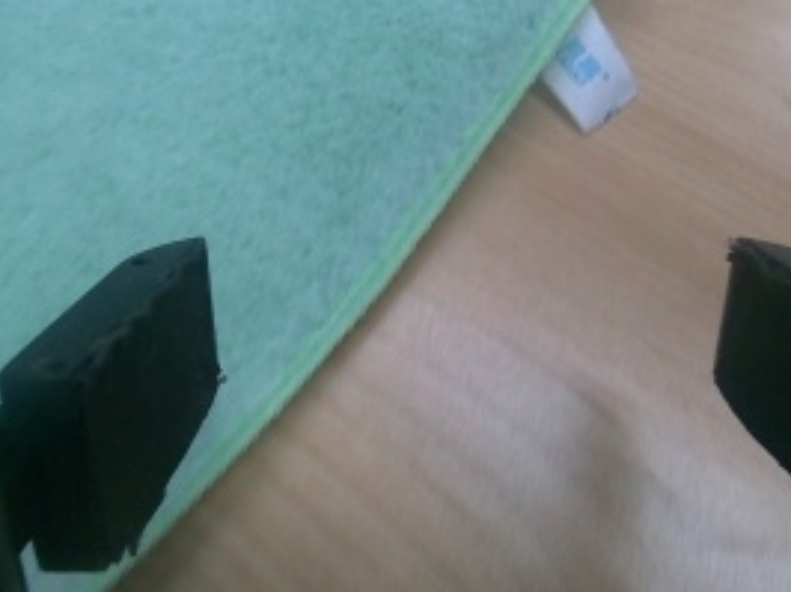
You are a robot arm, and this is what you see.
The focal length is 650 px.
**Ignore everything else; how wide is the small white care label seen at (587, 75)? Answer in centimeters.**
Looks like 2.1 centimeters.

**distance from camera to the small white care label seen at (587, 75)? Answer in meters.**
Somewhere near 0.168 meters.

